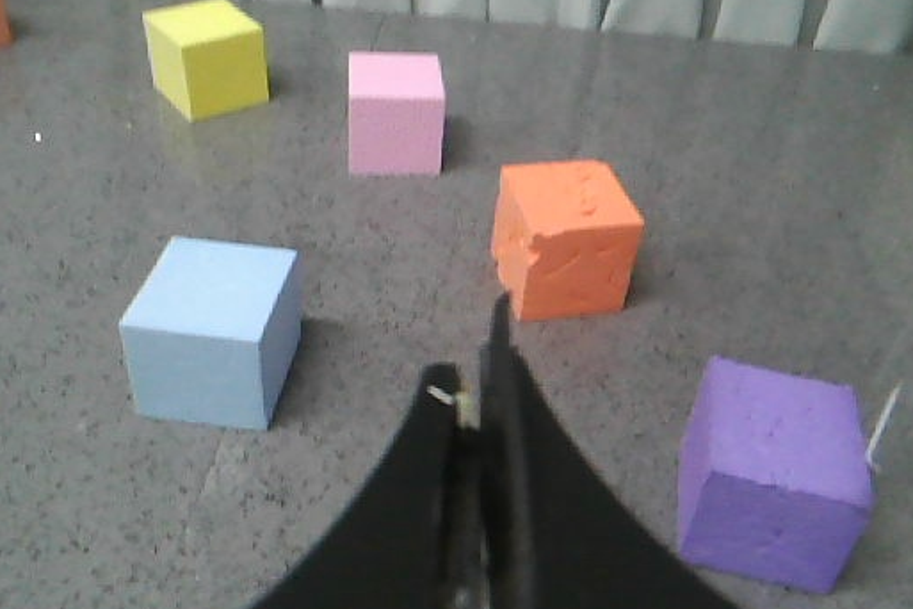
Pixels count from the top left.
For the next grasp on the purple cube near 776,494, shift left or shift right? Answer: right
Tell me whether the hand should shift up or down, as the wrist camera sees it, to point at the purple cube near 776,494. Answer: down
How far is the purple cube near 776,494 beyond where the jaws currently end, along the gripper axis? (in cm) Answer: 16.3 centimeters
